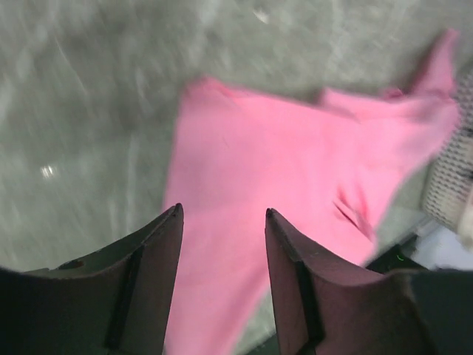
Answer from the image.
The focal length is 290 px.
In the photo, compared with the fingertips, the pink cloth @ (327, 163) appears higher.
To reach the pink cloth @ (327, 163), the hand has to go right.
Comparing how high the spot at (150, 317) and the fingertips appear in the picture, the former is lower.
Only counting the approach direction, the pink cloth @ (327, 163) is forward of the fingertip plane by 12.1 centimetres.
